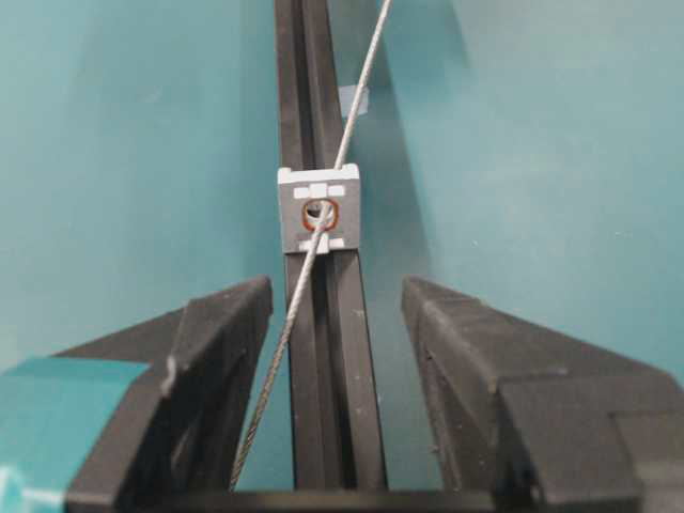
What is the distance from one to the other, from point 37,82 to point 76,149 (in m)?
0.045

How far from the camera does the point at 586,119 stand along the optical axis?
0.905ft

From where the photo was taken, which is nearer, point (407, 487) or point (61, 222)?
point (407, 487)

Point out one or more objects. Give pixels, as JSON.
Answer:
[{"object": "wire", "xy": [276, 354]}]

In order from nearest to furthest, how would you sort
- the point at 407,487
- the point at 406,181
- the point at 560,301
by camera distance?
1. the point at 407,487
2. the point at 560,301
3. the point at 406,181

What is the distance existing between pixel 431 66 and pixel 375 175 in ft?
0.231

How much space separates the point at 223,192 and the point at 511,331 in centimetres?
15.8

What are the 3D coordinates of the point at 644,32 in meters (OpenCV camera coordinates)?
(0.139, -0.106, 0.314)

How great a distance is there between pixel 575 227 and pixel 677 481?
0.601 feet

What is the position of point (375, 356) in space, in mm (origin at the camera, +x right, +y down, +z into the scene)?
(11, 27, 206)

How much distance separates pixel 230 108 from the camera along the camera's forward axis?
0.891 feet

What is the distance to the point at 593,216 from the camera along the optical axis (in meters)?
0.244

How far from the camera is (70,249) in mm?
226

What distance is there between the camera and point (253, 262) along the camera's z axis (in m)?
0.225

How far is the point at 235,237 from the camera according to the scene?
23.2 centimetres

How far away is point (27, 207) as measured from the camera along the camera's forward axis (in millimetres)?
237

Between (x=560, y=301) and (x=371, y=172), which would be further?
(x=371, y=172)

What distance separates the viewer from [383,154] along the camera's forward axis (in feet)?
0.851
